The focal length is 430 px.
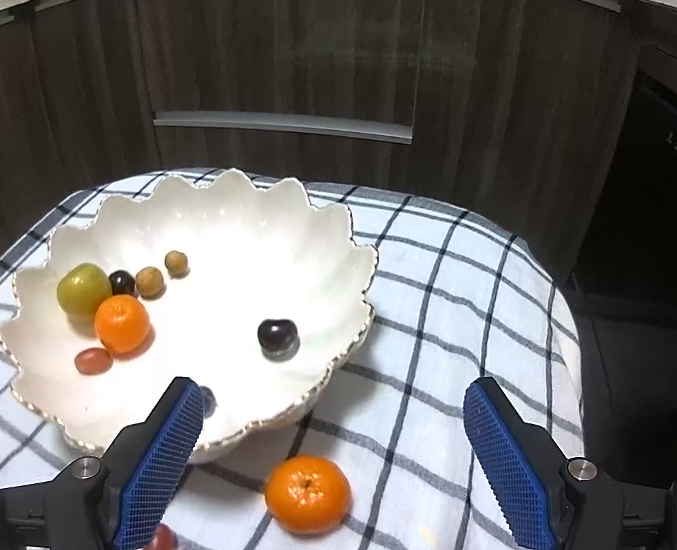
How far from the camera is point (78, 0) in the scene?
2.248 feet

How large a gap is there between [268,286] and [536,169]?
646 mm

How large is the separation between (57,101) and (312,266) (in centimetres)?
100.6

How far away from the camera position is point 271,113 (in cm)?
81.8

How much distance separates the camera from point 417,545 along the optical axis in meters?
0.201

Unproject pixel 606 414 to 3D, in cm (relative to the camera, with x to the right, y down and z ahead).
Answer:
(44.7, 23.5, 58.0)

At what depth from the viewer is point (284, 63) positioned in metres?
0.741

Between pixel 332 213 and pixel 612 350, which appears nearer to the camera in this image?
pixel 332 213

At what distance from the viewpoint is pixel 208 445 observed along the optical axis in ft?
0.604

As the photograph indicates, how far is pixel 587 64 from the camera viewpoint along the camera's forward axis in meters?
0.599

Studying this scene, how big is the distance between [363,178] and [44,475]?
78.1 centimetres

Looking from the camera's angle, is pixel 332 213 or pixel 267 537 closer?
pixel 267 537

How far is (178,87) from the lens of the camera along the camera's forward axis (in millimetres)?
812

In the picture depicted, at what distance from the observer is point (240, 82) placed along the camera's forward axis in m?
0.782

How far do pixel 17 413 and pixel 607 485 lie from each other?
362mm

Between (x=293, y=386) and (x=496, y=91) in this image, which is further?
(x=496, y=91)

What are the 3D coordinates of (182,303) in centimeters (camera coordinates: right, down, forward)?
(-13.1, 2.4, 34.2)

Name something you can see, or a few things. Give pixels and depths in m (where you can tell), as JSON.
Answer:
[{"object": "red grape tomato", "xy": [159, 546]}, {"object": "white scalloped bowl", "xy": [328, 239], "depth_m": 0.345}]
